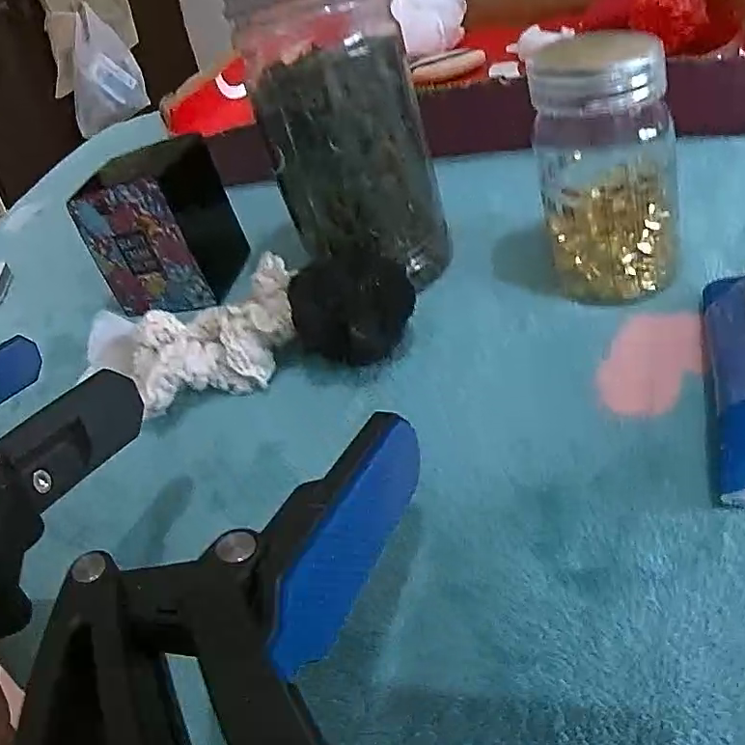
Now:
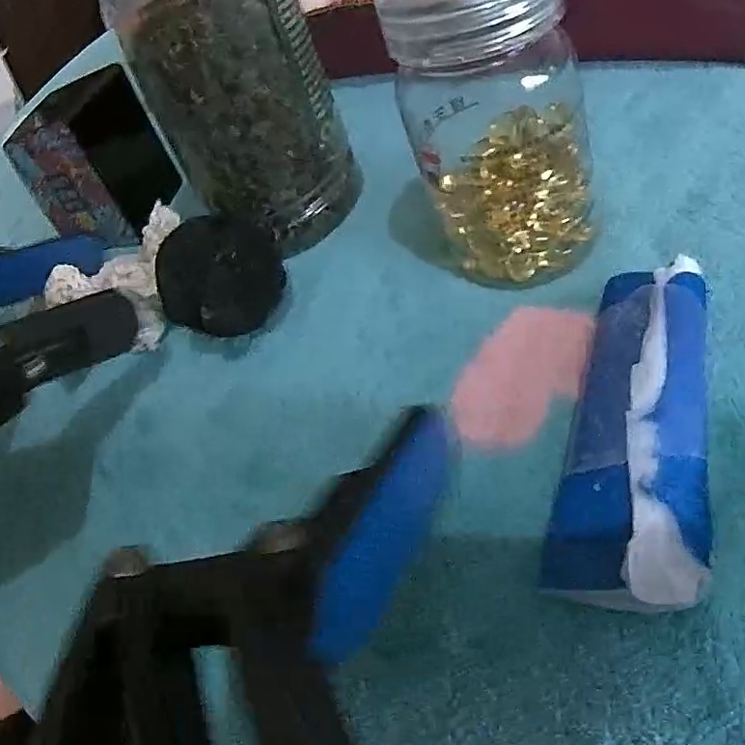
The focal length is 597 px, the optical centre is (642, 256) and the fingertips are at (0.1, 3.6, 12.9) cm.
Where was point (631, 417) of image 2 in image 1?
out of view
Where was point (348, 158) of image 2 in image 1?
[443, 220]
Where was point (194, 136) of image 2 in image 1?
[323, 184]
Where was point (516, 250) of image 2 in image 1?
[628, 271]
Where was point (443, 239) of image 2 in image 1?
[552, 273]
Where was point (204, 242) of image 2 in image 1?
[342, 275]
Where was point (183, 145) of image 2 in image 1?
[307, 193]
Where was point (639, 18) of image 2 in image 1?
[671, 100]
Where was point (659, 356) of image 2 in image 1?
out of view
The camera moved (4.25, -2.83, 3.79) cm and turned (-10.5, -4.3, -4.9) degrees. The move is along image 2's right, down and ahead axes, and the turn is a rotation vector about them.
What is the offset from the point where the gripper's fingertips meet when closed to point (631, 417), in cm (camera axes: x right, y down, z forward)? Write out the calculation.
Same point in image 1: out of view, so can't triangulate
Depth ≈ 11.0 cm
Right of the camera = (x - centre x) * depth / focal length = (631 - 642) * 11.0 / 597 = -0.2 cm
Down from the camera = (y - centre y) * depth / focal length = (417 - 256) * 11.0 / 597 = 3.0 cm
From the fingertips = (right, down, depth) - fingertips = (-0.2, 3.0, 11.0) - (0.1, 3.6, 12.9) = (-0.3, -0.6, -1.9) cm
Would closing now pinch that exact spot? maybe
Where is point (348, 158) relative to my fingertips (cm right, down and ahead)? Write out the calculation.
Same point in image 1: (443, 220)
Lens distortion: too large to triangulate
Depth ≈ 18.3 cm
Right of the camera ≈ -9.9 cm
Down from the camera ≈ -3.3 cm
From the fingertips = (right, down, depth) - fingertips = (-9.9, -3.3, 18.3) - (0.1, 3.6, 12.9) = (-10.0, -6.9, 5.4) cm
Would closing now pinch that exact spot? no
